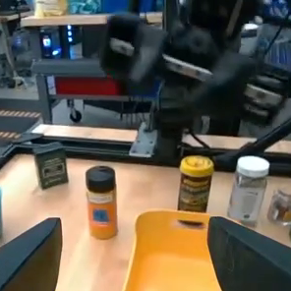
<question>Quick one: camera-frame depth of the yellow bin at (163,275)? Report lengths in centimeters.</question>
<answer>44.1 centimeters</answer>
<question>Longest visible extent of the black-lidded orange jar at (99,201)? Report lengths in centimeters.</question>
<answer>11.9 centimeters</answer>
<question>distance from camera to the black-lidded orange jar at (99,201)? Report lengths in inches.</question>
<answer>19.0 inches</answer>
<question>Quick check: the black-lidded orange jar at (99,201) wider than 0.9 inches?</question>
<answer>yes</answer>
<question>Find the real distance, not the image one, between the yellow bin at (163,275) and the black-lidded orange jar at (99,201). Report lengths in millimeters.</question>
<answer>141 millimeters</answer>
